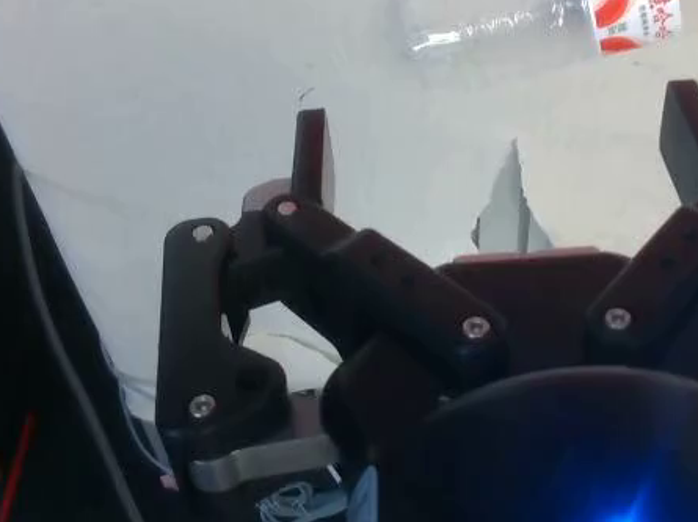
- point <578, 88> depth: 25.6 inches
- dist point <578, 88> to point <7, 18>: 15.0 inches
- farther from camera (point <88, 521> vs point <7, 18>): point <88, 521>
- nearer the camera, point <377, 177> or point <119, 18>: point <119, 18>
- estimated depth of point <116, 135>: 27.5 inches
